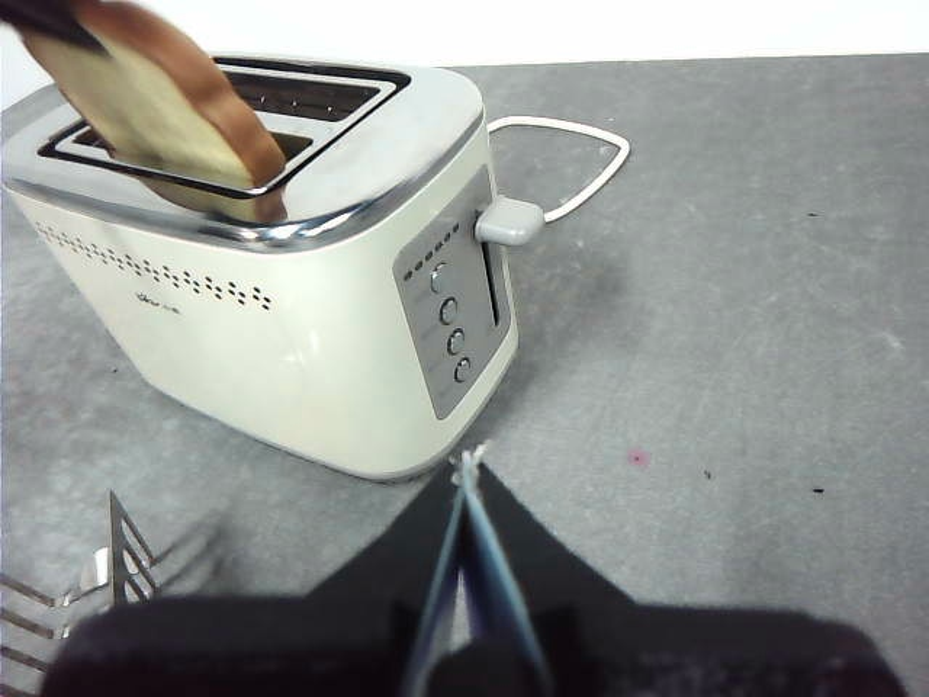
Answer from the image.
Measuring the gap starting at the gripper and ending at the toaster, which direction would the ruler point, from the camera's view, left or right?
Left.
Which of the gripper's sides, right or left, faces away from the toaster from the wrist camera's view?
Right.
